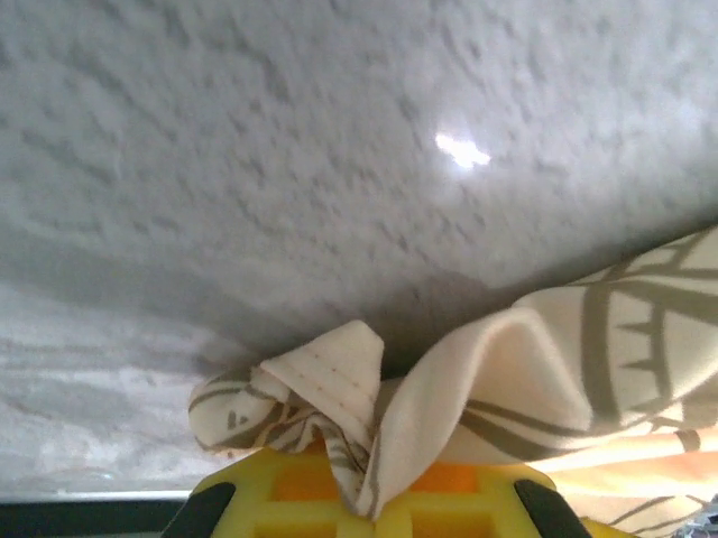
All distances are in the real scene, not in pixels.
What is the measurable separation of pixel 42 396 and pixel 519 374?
8.5 centimetres

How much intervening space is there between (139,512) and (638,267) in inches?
6.17

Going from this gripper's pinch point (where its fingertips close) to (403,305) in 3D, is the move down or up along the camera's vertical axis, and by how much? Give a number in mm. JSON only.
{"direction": "up", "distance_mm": 29}

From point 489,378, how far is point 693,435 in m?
0.053

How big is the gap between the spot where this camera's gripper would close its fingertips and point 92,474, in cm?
7.8

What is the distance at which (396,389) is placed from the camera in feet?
0.240

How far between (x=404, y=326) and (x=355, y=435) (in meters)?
0.020

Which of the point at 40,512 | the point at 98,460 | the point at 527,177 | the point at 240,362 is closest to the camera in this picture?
the point at 527,177

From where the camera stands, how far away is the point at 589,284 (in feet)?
0.222

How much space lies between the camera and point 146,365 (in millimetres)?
77

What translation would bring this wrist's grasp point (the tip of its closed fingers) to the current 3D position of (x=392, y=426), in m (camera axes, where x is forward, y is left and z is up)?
(-0.028, -0.003, 0.012)

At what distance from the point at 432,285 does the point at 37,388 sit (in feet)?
0.238

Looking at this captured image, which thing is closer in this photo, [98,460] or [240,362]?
[240,362]

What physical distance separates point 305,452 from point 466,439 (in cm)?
2.6

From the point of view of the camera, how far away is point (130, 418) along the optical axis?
9.2cm

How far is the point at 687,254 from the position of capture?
0.063 meters

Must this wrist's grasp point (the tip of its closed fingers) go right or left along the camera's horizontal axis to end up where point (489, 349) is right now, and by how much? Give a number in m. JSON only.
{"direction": "right", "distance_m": 0.018}

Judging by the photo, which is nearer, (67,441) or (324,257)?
(324,257)

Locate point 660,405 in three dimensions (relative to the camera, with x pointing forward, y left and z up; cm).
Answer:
(6.2, -4.2, -1.9)

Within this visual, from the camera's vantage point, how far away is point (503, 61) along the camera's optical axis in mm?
43

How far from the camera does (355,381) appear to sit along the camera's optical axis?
7.0cm

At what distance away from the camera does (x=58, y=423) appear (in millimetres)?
90

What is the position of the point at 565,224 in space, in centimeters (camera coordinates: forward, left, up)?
(6.3, -2.9, 0.6)

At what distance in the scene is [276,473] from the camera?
6.7 centimetres

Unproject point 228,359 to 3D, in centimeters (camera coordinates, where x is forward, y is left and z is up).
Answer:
(7.9, 2.4, -1.6)

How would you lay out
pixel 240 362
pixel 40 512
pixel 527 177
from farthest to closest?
pixel 40 512
pixel 240 362
pixel 527 177

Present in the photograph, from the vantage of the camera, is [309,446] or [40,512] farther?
[40,512]
